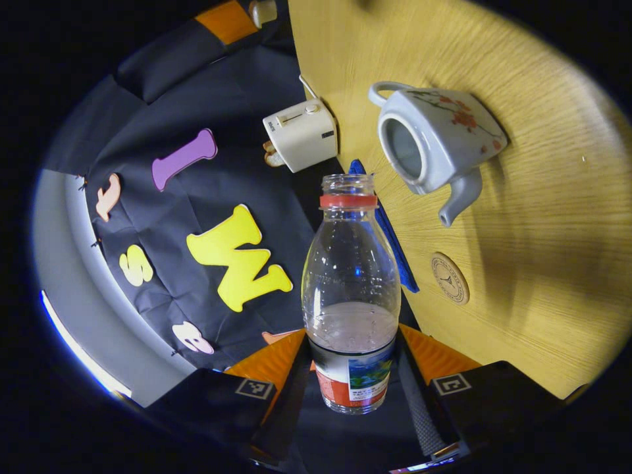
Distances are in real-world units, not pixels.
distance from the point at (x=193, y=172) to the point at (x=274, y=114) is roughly 17.3 in
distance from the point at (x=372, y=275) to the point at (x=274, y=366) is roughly 2.9 in
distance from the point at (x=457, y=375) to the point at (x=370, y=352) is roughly 1.8 in
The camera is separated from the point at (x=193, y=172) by 25.0 in.
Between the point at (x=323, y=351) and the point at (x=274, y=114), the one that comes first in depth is the point at (x=323, y=351).
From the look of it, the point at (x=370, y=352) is 3.5 in from the camera.
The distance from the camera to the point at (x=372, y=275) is 3.7 in.
